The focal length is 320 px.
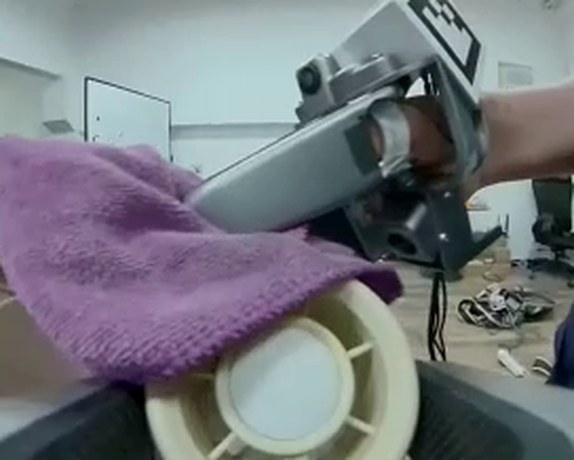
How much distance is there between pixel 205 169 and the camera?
3374 millimetres

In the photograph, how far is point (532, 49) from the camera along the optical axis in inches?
110.58

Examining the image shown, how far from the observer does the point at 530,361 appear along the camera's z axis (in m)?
1.592

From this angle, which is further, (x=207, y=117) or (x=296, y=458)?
(x=207, y=117)

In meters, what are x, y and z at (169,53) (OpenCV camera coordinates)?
(-1.261, -1.911, 3.044)

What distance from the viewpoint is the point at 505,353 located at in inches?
65.17

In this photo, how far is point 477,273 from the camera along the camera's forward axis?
3115 millimetres

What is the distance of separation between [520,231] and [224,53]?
12.733ft

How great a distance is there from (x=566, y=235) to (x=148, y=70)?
4830 mm

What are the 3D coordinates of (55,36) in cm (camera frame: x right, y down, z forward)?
(-259.6, -216.7, 274.0)

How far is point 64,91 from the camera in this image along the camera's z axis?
10.026ft

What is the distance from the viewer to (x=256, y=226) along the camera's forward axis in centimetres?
11.0

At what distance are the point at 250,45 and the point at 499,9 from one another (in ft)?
9.233

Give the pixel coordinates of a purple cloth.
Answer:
(125, 262)

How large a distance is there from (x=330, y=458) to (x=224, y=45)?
3.615 m

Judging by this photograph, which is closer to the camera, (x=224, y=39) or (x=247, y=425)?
(x=247, y=425)

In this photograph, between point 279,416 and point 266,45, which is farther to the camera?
point 266,45

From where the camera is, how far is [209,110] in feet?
10.439
